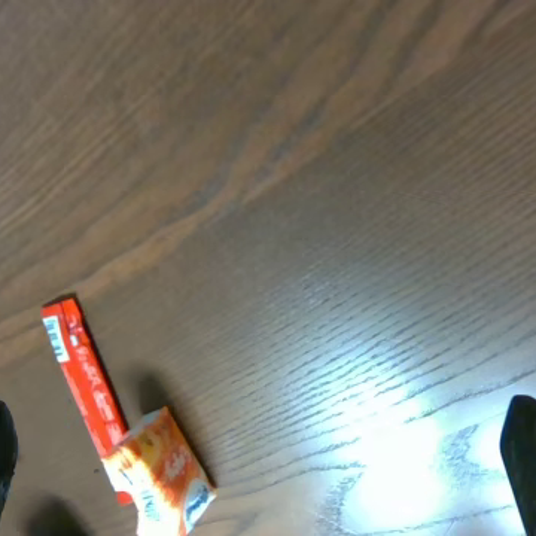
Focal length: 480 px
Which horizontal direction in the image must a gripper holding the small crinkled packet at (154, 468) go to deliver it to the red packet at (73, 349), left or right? left
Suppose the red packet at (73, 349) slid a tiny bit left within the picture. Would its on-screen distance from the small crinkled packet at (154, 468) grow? yes
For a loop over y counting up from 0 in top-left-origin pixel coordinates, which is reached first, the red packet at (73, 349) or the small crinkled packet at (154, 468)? the red packet
